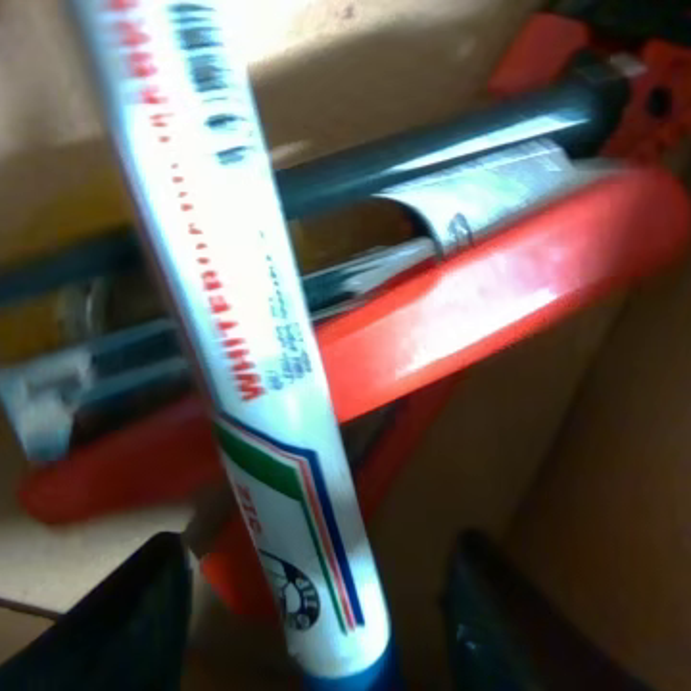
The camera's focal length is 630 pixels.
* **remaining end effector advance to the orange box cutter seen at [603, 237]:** 21 mm
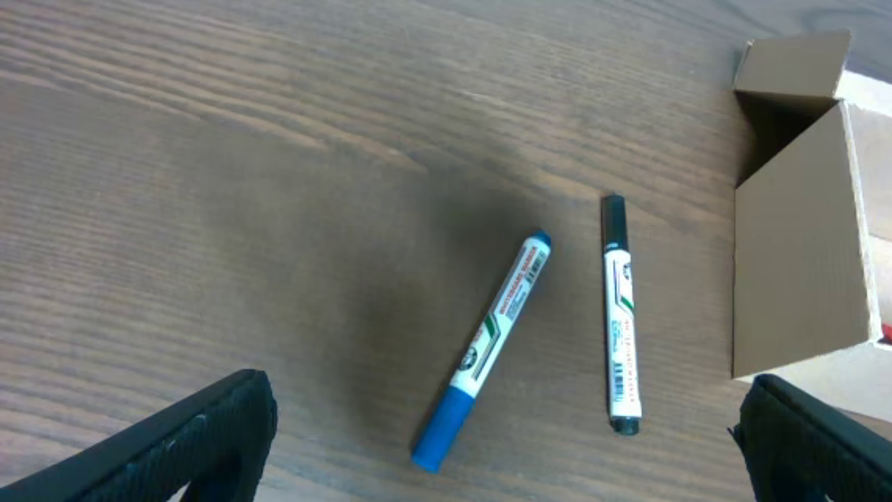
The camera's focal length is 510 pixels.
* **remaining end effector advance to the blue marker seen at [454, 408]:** 112 mm
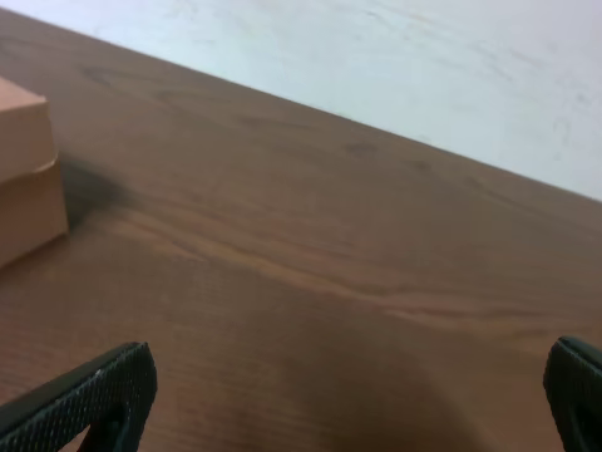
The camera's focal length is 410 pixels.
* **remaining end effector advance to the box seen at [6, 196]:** 140 mm
